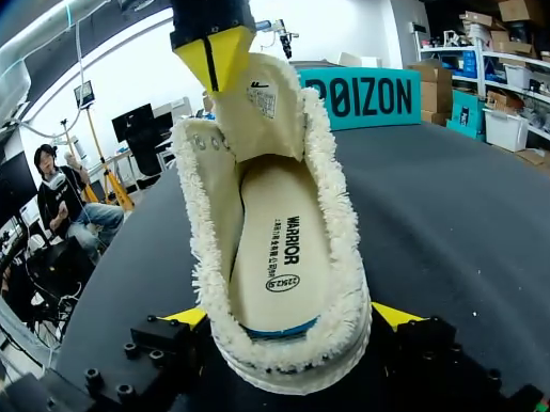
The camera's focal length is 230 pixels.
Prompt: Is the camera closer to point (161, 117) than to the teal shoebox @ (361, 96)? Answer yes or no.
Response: no

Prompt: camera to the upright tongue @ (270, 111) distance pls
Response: I'd estimate 0.13 metres.

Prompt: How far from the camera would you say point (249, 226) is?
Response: 0.13 metres from the camera.

